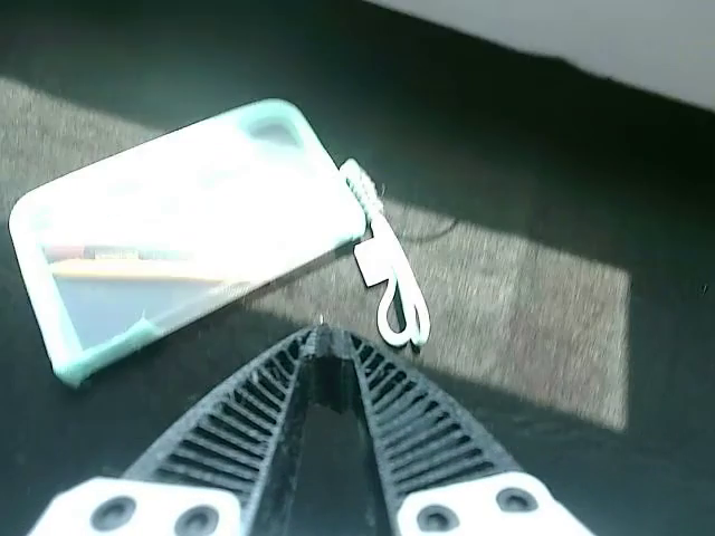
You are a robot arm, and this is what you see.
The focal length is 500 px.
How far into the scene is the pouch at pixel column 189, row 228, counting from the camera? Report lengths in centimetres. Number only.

36.7

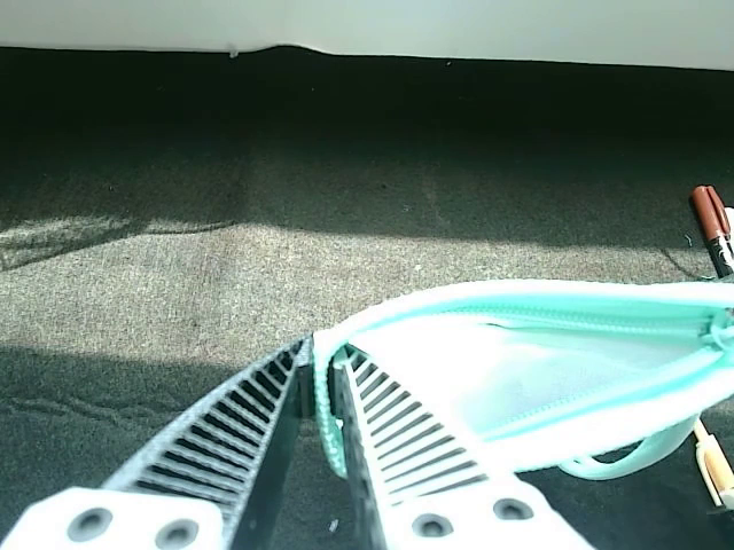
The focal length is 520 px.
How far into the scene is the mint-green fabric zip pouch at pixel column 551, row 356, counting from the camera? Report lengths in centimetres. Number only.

16.3

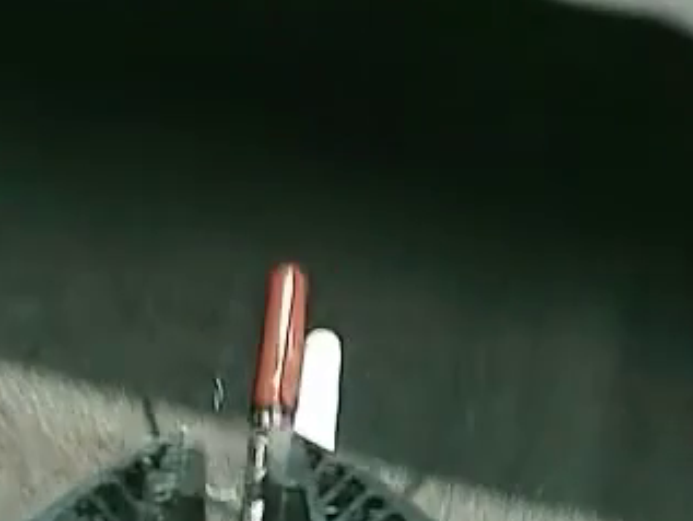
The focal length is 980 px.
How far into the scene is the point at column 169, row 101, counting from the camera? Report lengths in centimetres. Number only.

31.1

